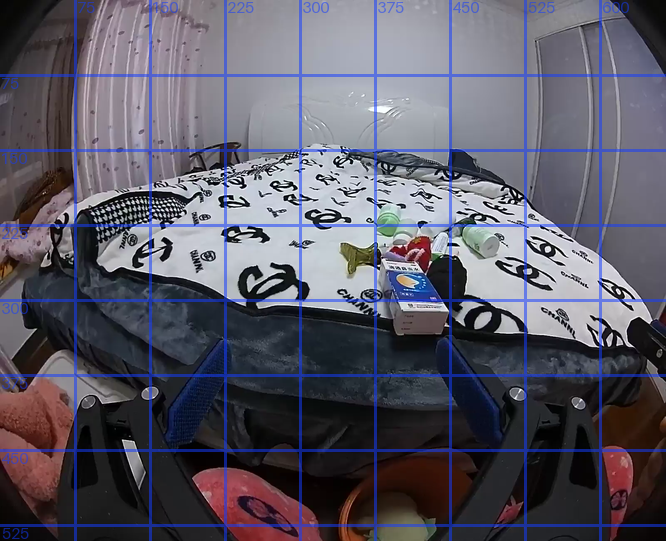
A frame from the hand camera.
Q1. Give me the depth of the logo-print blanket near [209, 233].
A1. The depth is 46.9 centimeters.

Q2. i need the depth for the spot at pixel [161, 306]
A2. 28.2 centimeters or so.

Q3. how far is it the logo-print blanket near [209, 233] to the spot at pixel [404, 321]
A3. Straight line: 41.4 centimeters.

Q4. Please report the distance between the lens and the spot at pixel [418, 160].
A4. Depth: 112.0 centimeters.

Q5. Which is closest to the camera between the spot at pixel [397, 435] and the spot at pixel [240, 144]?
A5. It's the spot at pixel [397, 435].

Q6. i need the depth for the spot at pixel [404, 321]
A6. 23.8 centimeters or so.

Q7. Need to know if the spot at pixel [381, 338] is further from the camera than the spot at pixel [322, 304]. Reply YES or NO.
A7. NO

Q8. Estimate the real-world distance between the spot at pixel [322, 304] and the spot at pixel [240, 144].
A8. Around 243.9 centimeters.

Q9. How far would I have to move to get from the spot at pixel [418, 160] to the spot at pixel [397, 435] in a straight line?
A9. Around 118.3 centimeters, point to point.

